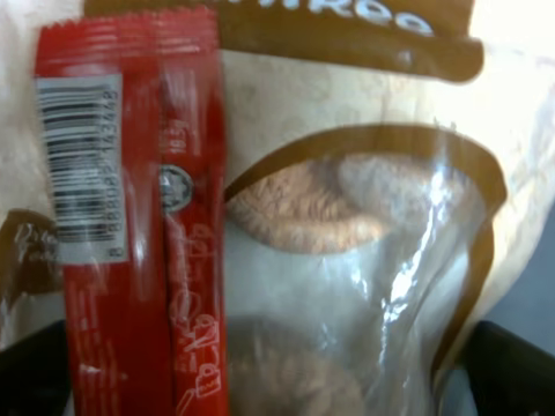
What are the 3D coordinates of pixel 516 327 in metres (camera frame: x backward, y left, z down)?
(-0.096, -0.061, 0.031)

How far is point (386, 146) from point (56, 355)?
0.088m

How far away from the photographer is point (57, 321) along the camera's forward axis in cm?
8.6

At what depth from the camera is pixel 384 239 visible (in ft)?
0.283

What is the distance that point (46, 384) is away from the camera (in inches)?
3.12

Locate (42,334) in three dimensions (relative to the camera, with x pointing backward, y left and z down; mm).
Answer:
(-81, 52, 28)

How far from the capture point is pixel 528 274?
95 mm

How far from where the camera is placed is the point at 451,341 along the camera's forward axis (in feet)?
0.297

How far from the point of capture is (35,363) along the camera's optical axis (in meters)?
0.075

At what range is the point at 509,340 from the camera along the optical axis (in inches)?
3.13

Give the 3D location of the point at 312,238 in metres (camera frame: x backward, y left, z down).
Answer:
(-0.086, -0.008, 0.007)

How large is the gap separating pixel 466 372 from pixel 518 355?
0.064 ft

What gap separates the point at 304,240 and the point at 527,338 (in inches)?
2.52

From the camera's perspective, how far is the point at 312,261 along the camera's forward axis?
86 millimetres

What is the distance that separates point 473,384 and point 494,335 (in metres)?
0.014

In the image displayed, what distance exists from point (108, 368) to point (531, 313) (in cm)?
9.9

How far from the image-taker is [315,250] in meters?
0.086
